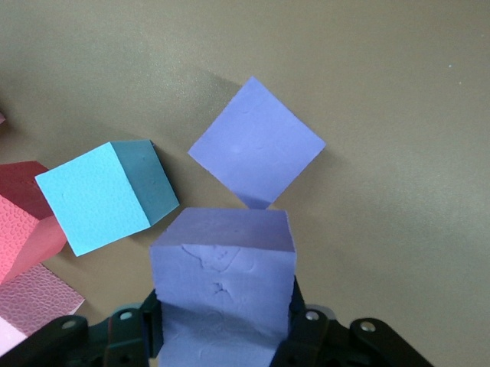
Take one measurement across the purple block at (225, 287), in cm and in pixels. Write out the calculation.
Physical size ≈ 5.7 cm
Endpoints: (155, 287), (292, 287)
Apparent size = 292 - 155 = 137 px
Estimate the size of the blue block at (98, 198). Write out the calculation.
Physical size ≈ 8.1 cm
Endpoints: (57, 218), (162, 168)
Apparent size = √((162 - 57)² + (218 - 168)²) = 116 px
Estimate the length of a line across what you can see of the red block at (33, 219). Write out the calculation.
Physical size ≈ 8.5 cm
Endpoints: (33, 161), (33, 265)
Apparent size = 265 - 161 = 104 px
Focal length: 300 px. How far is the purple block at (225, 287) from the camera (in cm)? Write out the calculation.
Distance = focal length · physical size / apparent size = 300 · 5.7 / 137 = 12.5 cm
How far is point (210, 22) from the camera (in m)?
0.224
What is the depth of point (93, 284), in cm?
26.9
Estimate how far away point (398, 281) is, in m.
0.250
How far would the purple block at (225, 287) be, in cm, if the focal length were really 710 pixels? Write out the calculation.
Distance = focal length · physical size / apparent size = 710 · 5.7 / 137 = 29.5 cm
